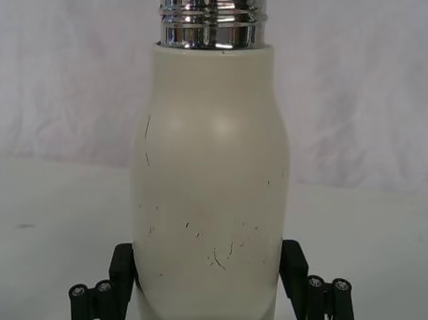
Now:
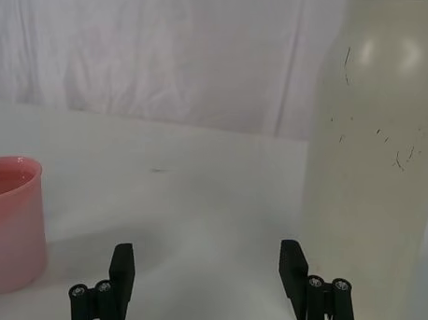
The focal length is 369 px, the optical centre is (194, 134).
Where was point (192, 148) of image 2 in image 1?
[78, 191]
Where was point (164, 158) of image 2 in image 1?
[42, 206]
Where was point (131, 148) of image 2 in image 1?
[6, 196]
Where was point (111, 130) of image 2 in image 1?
out of view
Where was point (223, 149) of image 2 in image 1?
[114, 190]
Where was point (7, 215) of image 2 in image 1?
out of view
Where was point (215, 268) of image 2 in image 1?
out of view
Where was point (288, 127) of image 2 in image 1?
hidden
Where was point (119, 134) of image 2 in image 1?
out of view
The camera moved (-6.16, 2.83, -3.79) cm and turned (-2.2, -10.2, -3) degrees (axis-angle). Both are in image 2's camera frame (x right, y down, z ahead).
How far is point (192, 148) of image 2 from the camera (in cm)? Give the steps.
Match in image 1: (78, 191)
Lens distortion: small
Corrected for the turn = (78, 191) rotated by (2.2, 10.2, 3) degrees = (145, 170)
Shift in x = 145 − 192 = -47 px
Pixels from centre = 145 − 194 = -49 px
Depth = (focal length × move right − pixels from centre × move ahead) / shift = (369 × (-6.16) − (-49) × (-3.79)) / (-47) = (-2273.04 − 185.71) / (-47) = -2458.75 / (-47) = 52.3 cm
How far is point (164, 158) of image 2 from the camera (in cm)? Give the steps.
Match in image 1: (42, 206)
Lens distortion: small
Corrected for the turn = (42, 206) rotated by (2.2, 10.2, 3) degrees = (112, 182)
Shift in x = 112 − 164 = -52 px
Pixels from centre = 112 − 194 = -82 px
Depth = (focal length × move right − pixels from centre × move ahead) / shift = (369 × (-6.16) − (-82) × (-3.79)) / (-52) = (-2273.04 − 310.78) / (-52) = -2583.82 / (-52) = 49.7 cm
